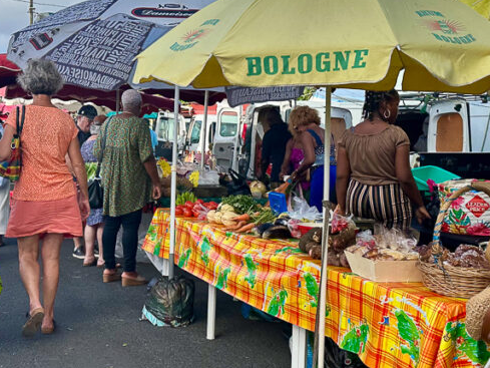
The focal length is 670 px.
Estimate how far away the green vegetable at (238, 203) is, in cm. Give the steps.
Edges: (221, 204), (258, 202)
Actual size ≈ 31.2 cm
Apparent size = √((258 - 221)² + (204 - 202)²) = 37 px
Depth = focal length × actual size / apparent size = 670 × 31.2 / 37 = 565.0 cm
